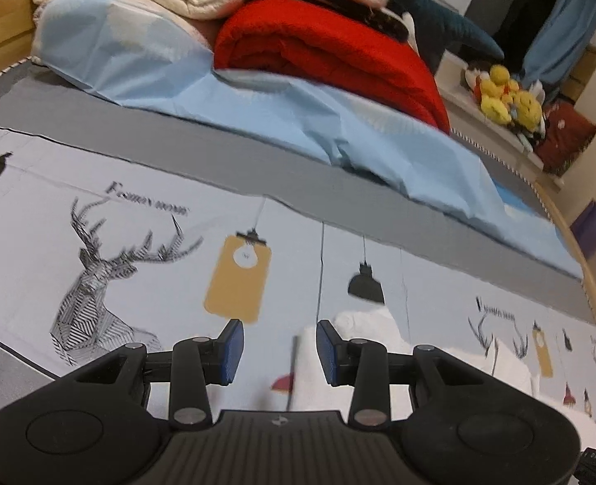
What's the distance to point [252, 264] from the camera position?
Point [252, 264] lies at roughly 375mm from the camera.
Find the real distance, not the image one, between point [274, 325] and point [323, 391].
A string stretched from point [274, 325] to point [323, 391] would measure 91mm.
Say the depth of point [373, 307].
The camera is separated from point [373, 307] by 395mm.
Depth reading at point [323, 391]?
Seen from the camera, point [323, 391] lies at a depth of 295mm.
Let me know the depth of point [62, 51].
From the viewpoint of this photo, point [62, 51] is 426mm away.
